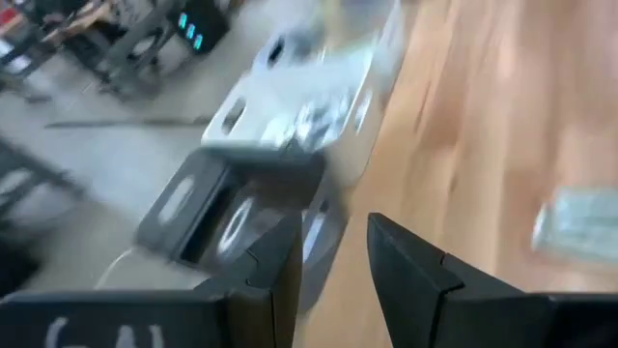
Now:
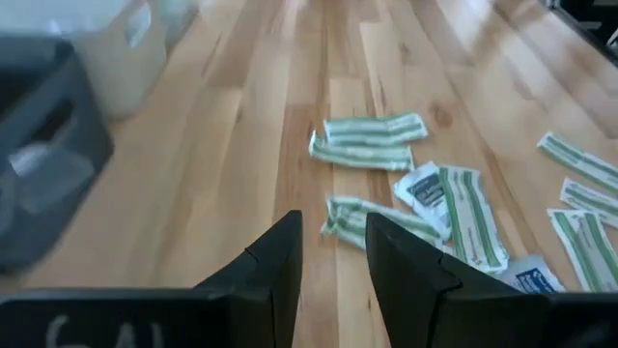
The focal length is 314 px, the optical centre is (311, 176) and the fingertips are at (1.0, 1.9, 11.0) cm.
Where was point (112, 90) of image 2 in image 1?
[345, 171]
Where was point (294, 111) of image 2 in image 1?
[516, 177]
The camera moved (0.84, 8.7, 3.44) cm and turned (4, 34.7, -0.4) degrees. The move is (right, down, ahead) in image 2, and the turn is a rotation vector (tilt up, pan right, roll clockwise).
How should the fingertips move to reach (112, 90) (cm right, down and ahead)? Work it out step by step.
In image 1: (345, 171)
Lens distortion: small
Corrected for the turn = (345, 171) rotated by (-4, -34.7, 0.4) degrees = (140, 194)
Disparity in y = 194 − 90 = 104 px
Pixels from centre = 194 − 176 = 18 px
Depth = (focal length × move down − pixels from centre × move ahead) ÷ disparity = (314 × 8.7 − 18 × 3.44) ÷ 104 = (2731.8 − 61.92) ÷ 104 = 2669.88 ÷ 104 = 25.7 cm
Right of the camera ≈ -16.5 cm
Down from the camera ≈ -7.1 cm
Offset = (right, down, depth) − fingertips = (-16.5, -7.1, 25.7) − (1.0, 1.9, 11.0) = (-17.5, -9.0, 14.7) cm
Between the fingers? no
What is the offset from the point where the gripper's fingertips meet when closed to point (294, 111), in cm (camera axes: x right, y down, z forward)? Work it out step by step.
In image 1: (516, 177)
Lens distortion: small
Corrected for the turn = (516, 177) rotated by (-4, -34.7, 0.4) degrees = (303, 198)
Disparity in y = 198 − 111 = 87 px
Pixels from centre = 198 − 176 = 22 px
Depth = (focal length × move down − pixels from centre × move ahead) ÷ disparity = (314 × 8.7 − 22 × 3.44) ÷ 87 = (2731.8 − 75.68) ÷ 87 = 2656.12 ÷ 87 = 30.5 cm
Right of the camera = (x − centre x) × depth ÷ focal length = (294 − 311) × 30.5 ÷ 314 = -1.7 cm
Down from the camera = (y − centre y) × depth ÷ focal length = (111 − 176) × 30.5 ÷ 314 = -6.3 cm
Offset = (right, down, depth) − fingertips = (-1.7, -6.3, 30.5) − (1.0, 1.9, 11.0) = (-2.7, -8.2, 19.5) cm
Between the fingers? no
